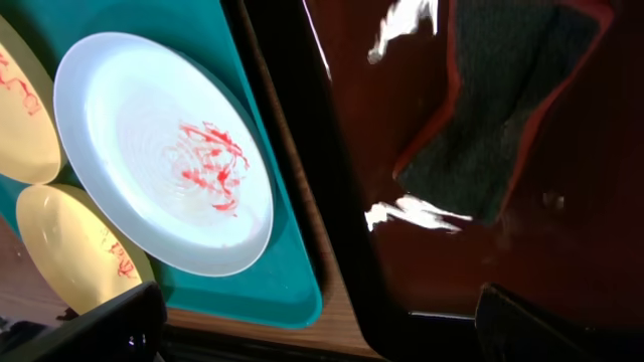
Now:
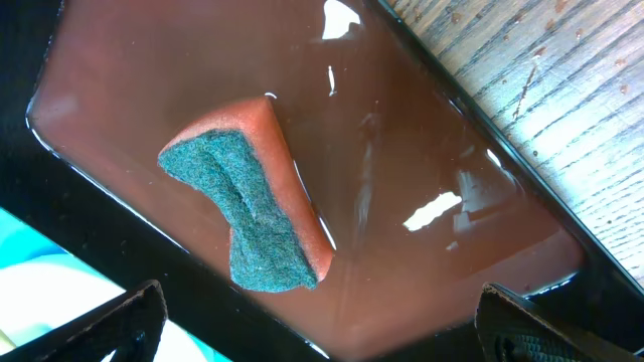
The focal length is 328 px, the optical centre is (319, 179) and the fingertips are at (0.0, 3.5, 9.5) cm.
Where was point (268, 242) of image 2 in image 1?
[493, 163]
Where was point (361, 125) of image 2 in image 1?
out of view
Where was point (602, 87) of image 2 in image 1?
out of view
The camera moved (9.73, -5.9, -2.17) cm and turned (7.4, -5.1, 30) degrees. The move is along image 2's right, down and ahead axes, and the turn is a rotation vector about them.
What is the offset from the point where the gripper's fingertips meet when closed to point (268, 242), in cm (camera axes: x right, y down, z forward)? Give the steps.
In image 1: (493, 163)
Lens distortion: small
Corrected for the turn = (493, 163) rotated by (-7.4, 5.1, -30) degrees = (506, 108)
Disparity in x = 506 - 268 = 238 px
Pixels from centre = 506 - 319 = 187 px
Depth = (focal length * move right - pixels from centre * move ahead) / disparity = (328 * 9.73 - 187 * (-2.17)) / 238 = (3191.44 - (-405.79)) / 238 = 3597.23 / 238 = 15.1 cm
Right of the camera = (x - centre x) * depth / focal length = (268 - 319) * 15.1 / 328 = -2.3 cm
Down from the camera = (y - centre y) * depth / focal length = (242 - 179) * 15.1 / 328 = 2.9 cm
Offset = (right, down, depth) - fingertips = (-2.3, 2.9, 15.1) - (0.0, 3.5, 9.5) = (-2.3, -0.6, 5.6) cm
Between the fingers? no
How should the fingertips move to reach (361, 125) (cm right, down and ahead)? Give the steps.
In image 1: out of view, so can't triangulate
Depth ~ 14.6 cm
Right of the camera = (x - centre x) * depth / focal length = (361 - 319) * 14.6 / 328 = 1.9 cm
Down from the camera = (y - centre y) * depth / focal length = (125 - 179) * 14.6 / 328 = -2.4 cm
Offset = (right, down, depth) - fingertips = (1.9, -2.4, 14.6) - (0.0, 3.5, 9.5) = (1.9, -5.9, 5.1) cm
Between the fingers? no
